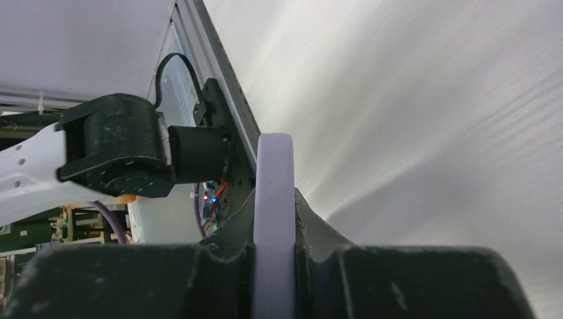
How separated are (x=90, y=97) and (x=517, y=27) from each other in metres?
0.653

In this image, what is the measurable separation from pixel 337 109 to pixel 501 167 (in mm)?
107

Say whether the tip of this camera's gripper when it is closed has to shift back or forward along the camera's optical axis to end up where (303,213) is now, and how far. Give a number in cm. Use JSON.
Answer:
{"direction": "back", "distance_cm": 4.6}

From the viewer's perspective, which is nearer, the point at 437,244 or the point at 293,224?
the point at 293,224

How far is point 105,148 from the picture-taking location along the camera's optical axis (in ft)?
0.748

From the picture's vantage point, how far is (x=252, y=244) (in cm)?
8.1

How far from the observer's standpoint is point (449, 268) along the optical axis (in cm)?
3.3

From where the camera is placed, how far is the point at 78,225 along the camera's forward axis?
380.3cm

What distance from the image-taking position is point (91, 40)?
1.573 ft

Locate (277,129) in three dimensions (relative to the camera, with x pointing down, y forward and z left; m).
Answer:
(-0.029, 0.267, 0.002)

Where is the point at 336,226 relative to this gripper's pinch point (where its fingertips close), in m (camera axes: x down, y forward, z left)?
(0.032, 0.063, -0.044)

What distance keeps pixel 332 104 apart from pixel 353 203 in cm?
7.4

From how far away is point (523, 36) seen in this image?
0.420 ft

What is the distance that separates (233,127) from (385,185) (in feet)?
0.611

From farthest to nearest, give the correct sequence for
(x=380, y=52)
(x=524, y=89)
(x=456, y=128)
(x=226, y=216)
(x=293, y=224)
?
(x=226, y=216), (x=380, y=52), (x=456, y=128), (x=524, y=89), (x=293, y=224)

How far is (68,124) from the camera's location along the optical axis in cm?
24.1

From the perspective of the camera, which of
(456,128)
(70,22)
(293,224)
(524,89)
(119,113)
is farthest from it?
(70,22)

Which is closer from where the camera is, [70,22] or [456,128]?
[456,128]

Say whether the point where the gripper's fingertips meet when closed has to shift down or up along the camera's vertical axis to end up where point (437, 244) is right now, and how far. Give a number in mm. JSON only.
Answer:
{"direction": "down", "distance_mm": 29}

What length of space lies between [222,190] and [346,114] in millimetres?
172

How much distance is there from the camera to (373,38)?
0.614ft

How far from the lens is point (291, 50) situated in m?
0.251

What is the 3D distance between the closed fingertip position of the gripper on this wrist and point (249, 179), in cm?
13.9

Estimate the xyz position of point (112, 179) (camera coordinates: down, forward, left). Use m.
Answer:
(0.016, 0.236, 0.139)

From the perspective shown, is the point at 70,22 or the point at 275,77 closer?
the point at 275,77

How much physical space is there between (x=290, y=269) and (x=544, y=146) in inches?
4.94

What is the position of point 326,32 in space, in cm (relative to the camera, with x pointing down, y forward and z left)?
(-9.7, 21.8, -3.6)
